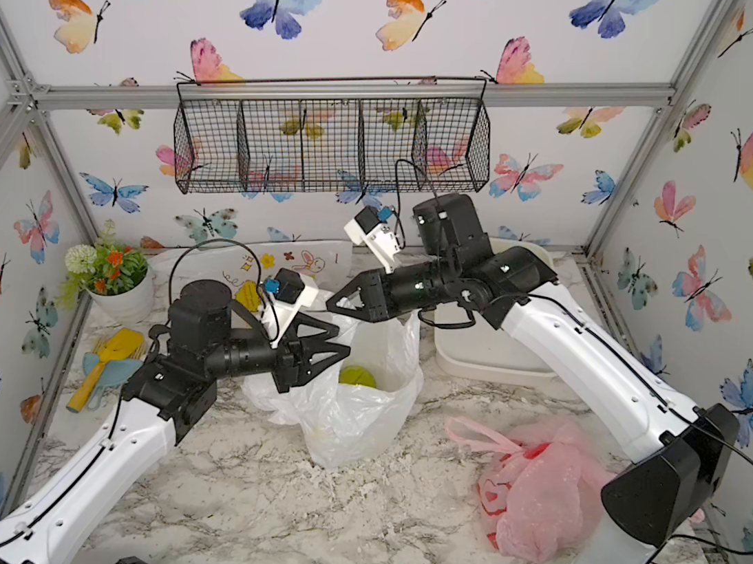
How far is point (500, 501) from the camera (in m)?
0.78
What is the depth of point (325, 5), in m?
0.86
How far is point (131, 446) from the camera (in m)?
0.50
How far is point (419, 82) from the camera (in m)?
0.96
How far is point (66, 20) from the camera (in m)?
0.87
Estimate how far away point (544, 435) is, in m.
0.77
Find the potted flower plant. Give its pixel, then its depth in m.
(111, 274), 0.976 m
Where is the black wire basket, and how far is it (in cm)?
(244, 136), 99.7 cm
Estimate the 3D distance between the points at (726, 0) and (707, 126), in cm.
20.1
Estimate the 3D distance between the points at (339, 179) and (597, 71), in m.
0.51
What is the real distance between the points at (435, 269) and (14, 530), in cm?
49.1
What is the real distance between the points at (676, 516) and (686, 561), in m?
0.49
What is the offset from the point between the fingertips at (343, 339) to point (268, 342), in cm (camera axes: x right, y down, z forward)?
-9.4, -0.1, -5.8
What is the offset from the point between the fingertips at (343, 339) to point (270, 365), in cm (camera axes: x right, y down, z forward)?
-9.2, 2.8, -5.5
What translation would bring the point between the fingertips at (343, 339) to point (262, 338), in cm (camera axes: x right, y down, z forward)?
-10.2, -0.5, -5.7
